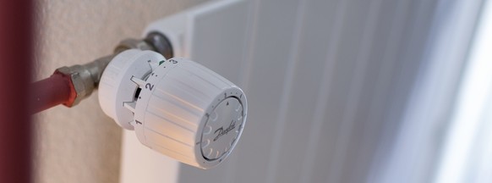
Tell me the distance from the viewpoint to the temperature dial.
502 mm
Tell me which of the surface at (30, 145) and the surface at (175, 30) sits nearer to the lens.
The surface at (30, 145)
distance camera the surface at (130, 82)
536 mm
What's the camera's distance to the surface at (269, 8)?
671 mm
